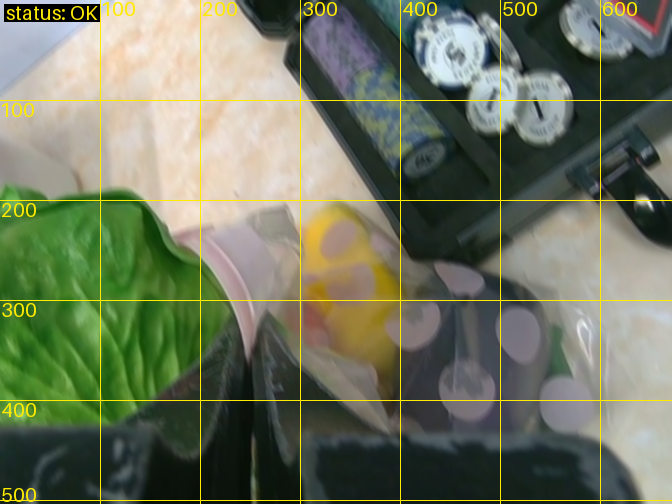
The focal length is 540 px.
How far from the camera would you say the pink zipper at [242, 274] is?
0.148 metres
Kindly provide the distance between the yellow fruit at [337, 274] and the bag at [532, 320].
0.101 metres
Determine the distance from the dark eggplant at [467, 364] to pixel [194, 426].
0.210 metres
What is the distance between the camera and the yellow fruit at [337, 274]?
0.300 metres
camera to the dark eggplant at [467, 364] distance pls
0.265 metres
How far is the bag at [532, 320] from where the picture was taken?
0.282 metres
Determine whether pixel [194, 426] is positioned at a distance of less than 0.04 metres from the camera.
No
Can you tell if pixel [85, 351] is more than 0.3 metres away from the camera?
No
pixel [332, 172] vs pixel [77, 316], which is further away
Pixel [332, 172]
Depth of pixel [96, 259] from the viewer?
0.137 metres
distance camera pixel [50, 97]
0.663 metres
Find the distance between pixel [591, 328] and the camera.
0.307 metres
